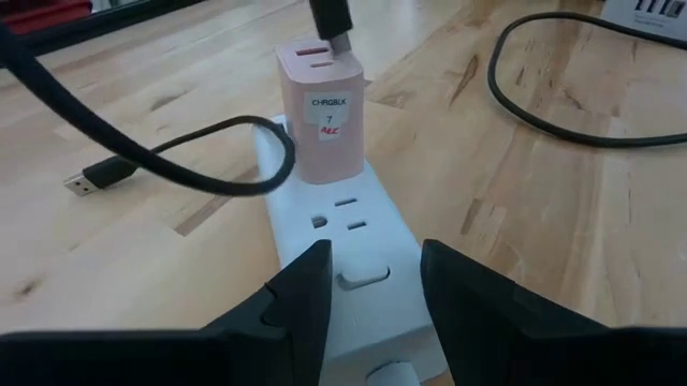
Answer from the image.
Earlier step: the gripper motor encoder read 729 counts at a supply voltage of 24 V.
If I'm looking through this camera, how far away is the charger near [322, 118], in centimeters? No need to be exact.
Approx. 12 cm.

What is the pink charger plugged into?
The pink charger is plugged into the white power strip.

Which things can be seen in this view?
In view are a pink charger, a white power strip, black cables, a USB connector, a wooden tabletop and black gripper fingers.

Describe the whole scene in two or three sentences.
A white power strip lies on a light wooden tabletop, with a pink charger plugged into its far end. Black cables run across the table, one of them ending in a loose USB connector on the left. Two black gripper fingers reach in from the bottom of the view.

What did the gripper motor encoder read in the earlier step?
The gripper motor encoder read 729 counts.

